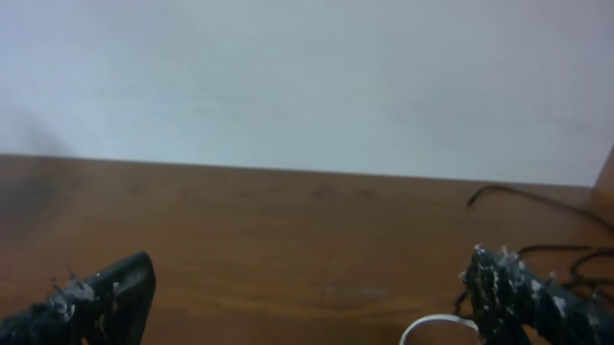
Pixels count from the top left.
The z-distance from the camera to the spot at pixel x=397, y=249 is 0.437 m.
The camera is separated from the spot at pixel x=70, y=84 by 0.593 m.
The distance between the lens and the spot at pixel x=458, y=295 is 0.365 m.
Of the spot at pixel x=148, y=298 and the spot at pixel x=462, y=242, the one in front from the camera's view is the spot at pixel x=148, y=298.
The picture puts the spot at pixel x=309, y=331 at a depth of 0.317 m.
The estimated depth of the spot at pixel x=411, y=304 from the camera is 0.351 m.
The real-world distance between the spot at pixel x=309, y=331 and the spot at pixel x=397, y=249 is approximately 0.182 m.
